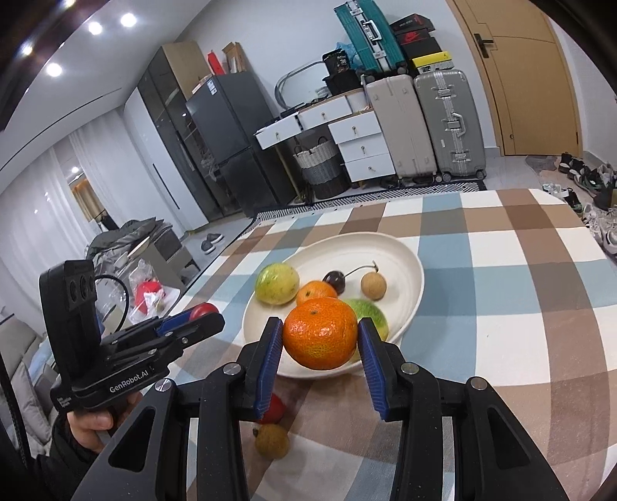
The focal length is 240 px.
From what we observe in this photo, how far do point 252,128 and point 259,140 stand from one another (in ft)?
0.751

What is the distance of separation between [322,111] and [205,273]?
4.779 ft

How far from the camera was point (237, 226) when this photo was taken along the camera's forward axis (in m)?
2.400

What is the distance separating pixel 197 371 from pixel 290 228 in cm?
32.0

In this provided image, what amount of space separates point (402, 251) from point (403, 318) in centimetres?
8.0

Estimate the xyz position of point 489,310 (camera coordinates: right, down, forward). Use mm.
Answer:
(149, 38, 166)

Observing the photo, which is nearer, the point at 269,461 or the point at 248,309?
the point at 269,461

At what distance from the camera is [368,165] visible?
1576 mm

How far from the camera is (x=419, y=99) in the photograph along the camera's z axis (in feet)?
3.574

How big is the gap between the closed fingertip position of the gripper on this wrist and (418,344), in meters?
0.098

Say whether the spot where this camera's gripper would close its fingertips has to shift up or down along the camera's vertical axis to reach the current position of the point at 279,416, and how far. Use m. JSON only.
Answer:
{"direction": "down", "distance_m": 0.083}

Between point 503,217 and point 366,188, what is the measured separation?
5.314ft

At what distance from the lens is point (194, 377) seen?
24.4cm

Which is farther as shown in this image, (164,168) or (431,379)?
(164,168)

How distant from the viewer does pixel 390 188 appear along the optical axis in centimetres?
160.4

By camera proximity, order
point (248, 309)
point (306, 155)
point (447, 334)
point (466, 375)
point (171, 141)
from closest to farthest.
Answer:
point (466, 375) → point (447, 334) → point (248, 309) → point (306, 155) → point (171, 141)

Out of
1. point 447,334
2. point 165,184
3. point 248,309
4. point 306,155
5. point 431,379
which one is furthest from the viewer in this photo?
point 165,184

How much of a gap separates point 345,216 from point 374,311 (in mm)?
280

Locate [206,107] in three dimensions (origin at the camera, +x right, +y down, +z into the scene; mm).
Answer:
(-1050, -1478, 1635)

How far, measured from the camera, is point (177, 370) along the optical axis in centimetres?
26.5

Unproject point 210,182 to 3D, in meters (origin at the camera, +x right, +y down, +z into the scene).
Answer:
(-1.305, -1.015, 2.486)

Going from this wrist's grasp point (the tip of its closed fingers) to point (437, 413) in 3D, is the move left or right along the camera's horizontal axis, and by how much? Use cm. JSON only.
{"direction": "right", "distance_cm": 3.3}

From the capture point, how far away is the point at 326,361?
0.106m

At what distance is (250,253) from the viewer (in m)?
0.466

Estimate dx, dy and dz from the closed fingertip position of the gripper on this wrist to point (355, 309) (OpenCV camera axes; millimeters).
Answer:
(25, -6, 39)

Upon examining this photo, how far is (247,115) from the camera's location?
68.54 inches

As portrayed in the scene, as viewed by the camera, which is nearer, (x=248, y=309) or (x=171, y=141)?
(x=248, y=309)
